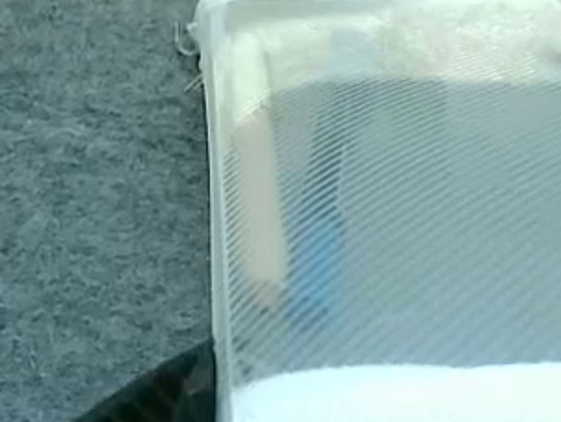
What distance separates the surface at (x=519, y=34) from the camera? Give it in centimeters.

I'd say 26.8 centimeters.

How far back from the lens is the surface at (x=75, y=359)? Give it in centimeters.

Around 26.5 centimeters.

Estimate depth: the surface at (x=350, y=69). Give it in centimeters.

About 26.1 centimeters.

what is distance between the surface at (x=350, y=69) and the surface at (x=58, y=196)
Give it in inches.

Around 4.0 inches, point to point.

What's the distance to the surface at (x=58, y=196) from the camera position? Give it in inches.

The depth is 10.7 inches.

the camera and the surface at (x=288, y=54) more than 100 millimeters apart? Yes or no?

yes

